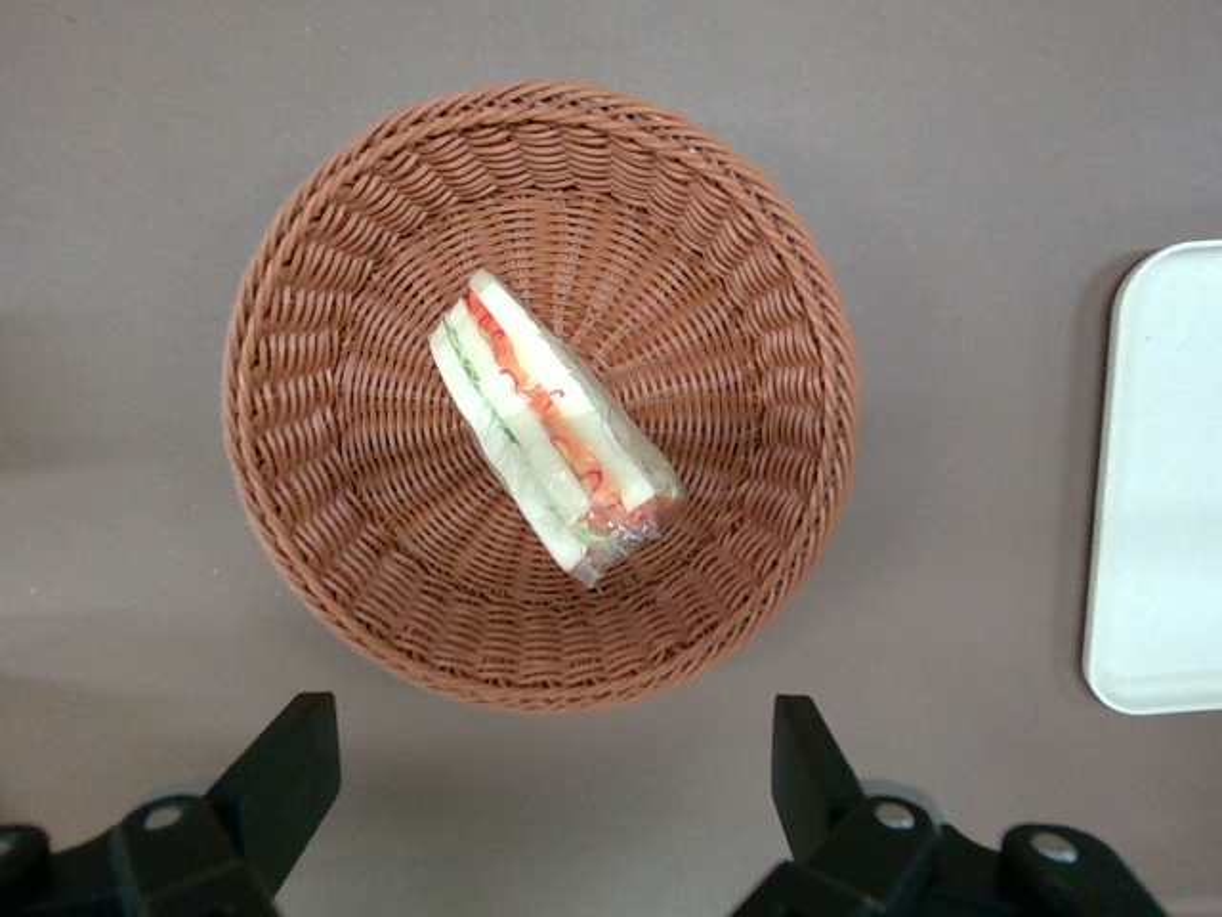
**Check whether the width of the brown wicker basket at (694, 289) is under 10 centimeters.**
No.

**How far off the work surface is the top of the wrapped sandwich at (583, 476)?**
It reaches 13.1 centimeters.

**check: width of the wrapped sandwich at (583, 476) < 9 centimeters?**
Yes.

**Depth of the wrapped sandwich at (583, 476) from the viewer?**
Roughly 28.0 centimeters.

